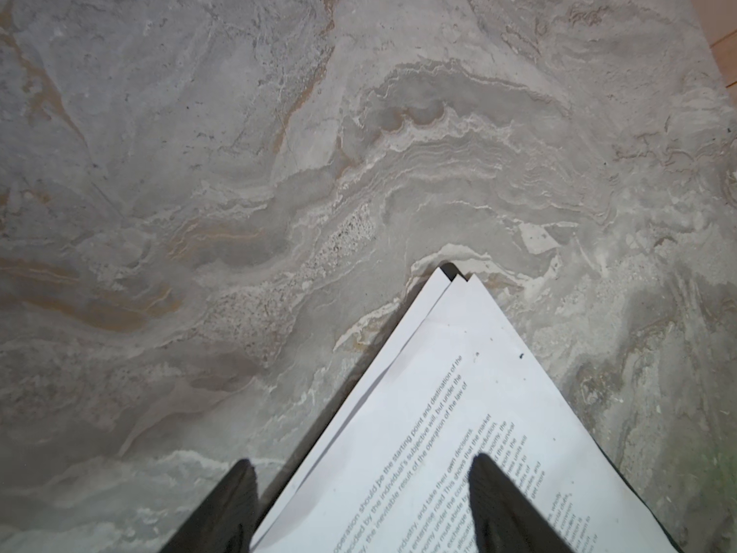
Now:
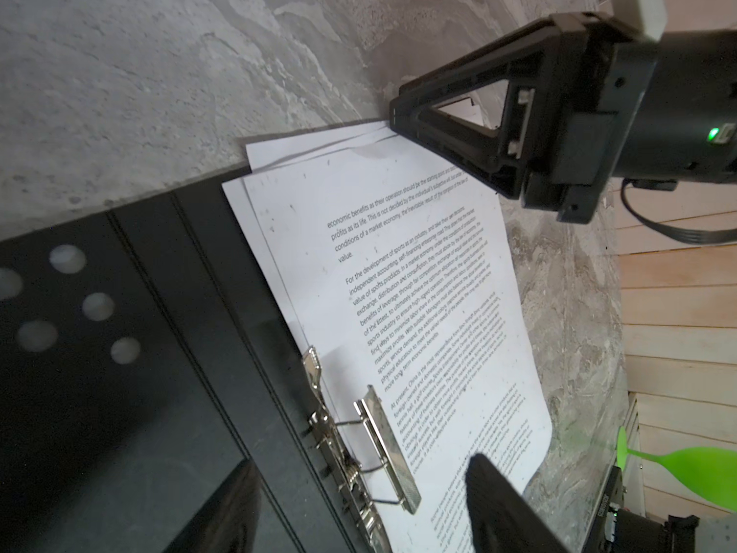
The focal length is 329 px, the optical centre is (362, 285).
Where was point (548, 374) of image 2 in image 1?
[696, 518]
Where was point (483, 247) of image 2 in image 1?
[530, 456]
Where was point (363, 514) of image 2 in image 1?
out of view
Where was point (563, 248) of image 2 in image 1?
[676, 316]
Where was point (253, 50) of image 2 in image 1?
[104, 533]
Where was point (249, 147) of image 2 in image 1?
out of view
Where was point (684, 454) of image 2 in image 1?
out of view
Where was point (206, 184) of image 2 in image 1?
out of view
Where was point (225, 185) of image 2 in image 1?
out of view
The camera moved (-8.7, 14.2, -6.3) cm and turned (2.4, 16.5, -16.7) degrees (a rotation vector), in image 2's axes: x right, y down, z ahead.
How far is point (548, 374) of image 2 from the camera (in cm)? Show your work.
Same point in image 1: (696, 518)
Lens distortion: small, but non-square pixels can throw off triangulation
Estimated depth ≈ 36.0 cm
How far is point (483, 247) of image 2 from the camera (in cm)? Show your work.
Same point in image 1: (530, 456)
Lens distortion: small, but non-square pixels can throw off triangulation
Estimated depth ≈ 26.0 cm
